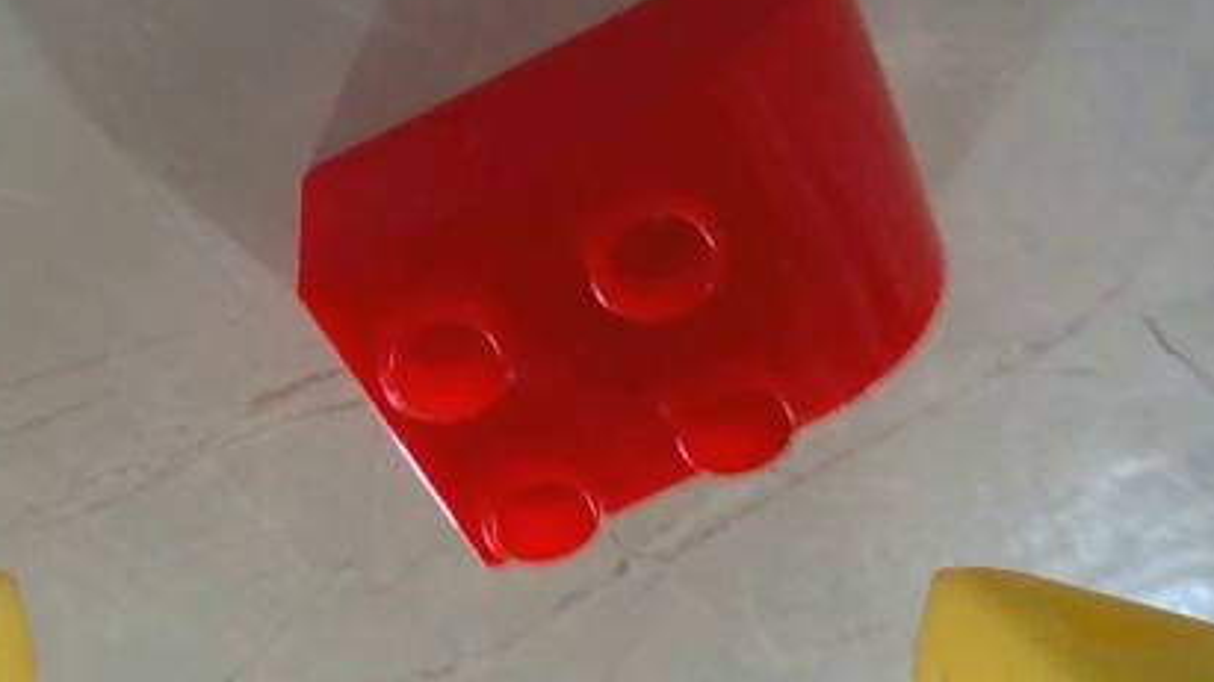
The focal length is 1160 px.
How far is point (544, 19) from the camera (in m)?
0.094
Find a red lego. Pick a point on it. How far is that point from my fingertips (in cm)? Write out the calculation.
Where the fingertips would meet: pixel (474, 631), depth ≈ 9.3 cm
Red lego: pixel (604, 276), depth ≈ 7.8 cm
Forward = object depth - fingertip depth = 7.8 - 9.3 = -1.5 cm
Right of the fingertips ≈ 0.9 cm
Down from the fingertips ≈ -3.0 cm
Straight-line distance = √(forward² + right² + down²) = √((-1.5)² + 0.9² + (-3.0)²) = 3.5 cm
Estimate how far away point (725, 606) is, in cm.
12.6
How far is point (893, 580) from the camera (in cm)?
12.7
